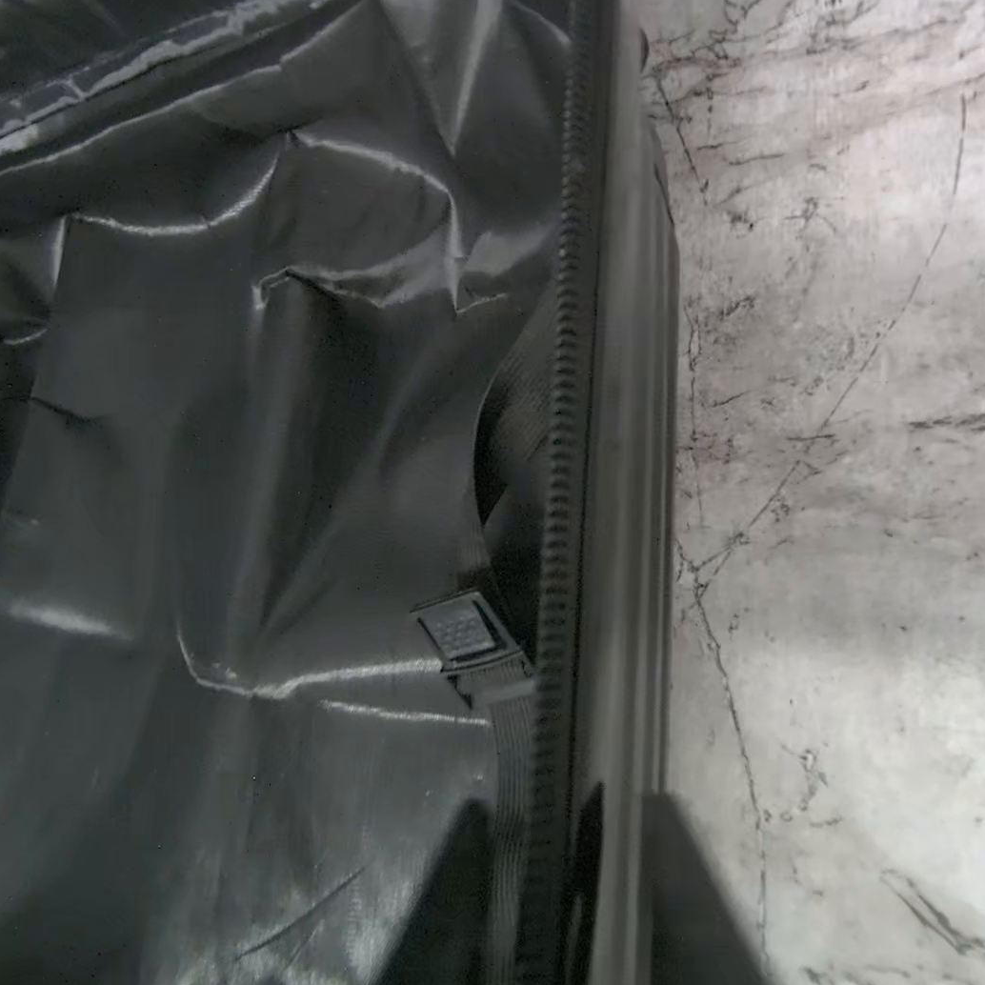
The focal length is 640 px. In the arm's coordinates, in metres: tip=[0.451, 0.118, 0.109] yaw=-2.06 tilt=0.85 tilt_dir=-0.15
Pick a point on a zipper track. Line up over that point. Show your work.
Zipper track: at (544, 970)
Going straight down, the gripper lands at: (573, 840)
Error right in the image ≈ 0.009 m (as if seen from straight overhead; perspective puts the point's pixel left of the landing spot)
Error up in the image ≈ -0.006 m
Image right, in the arm's axes = (cos(yaw), sin(yaw)) = (cos(-2.06), sin(-2.06)) = (-0.470, -0.883)
Image up, in the arm's axes = (-sin(yaw), cos(yaw)) = (0.883, -0.470)
Move = error right * image right + error up * image up = 0.009 * (-0.470, -0.883) + (-0.006) * (0.883, -0.470) = (-0.010, -0.005) m
Target = tip + move = (0.451, 0.118) + (-0.010, -0.005) = (0.441, 0.113) m
Distance to move = sqrt((-0.010)^2 + (-0.005)^2) = 0.011 m
Already lined up (within 0.02 m)? 0.011 < 0.02, so yes
